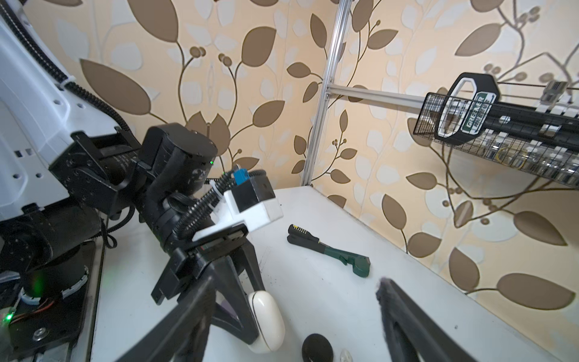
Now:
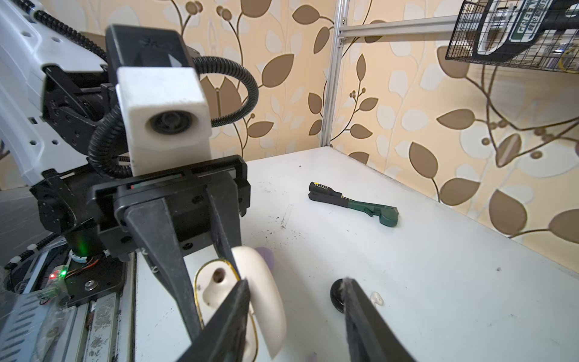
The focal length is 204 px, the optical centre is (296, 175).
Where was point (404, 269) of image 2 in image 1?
[373, 323]
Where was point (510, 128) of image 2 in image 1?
[465, 195]
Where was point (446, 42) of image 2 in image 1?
[415, 116]
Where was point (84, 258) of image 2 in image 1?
[37, 299]
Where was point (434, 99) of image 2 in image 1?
[404, 159]
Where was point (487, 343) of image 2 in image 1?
out of view
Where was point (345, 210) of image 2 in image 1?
[321, 256]
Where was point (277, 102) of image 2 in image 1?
[265, 141]
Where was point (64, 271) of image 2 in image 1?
[10, 316]
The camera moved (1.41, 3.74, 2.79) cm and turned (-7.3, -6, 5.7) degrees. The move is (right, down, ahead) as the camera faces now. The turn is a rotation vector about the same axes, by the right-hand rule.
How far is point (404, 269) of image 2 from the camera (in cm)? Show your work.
Match in image 1: (373, 323)
Lens distortion: small, but non-square pixels can throw off triangulation
Depth by eye ≈ 37.7 cm
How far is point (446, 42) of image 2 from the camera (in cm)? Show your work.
Match in image 1: (415, 116)
Lens distortion: small, but non-square pixels can throw off triangulation
Depth by eye ≈ 53.0 cm
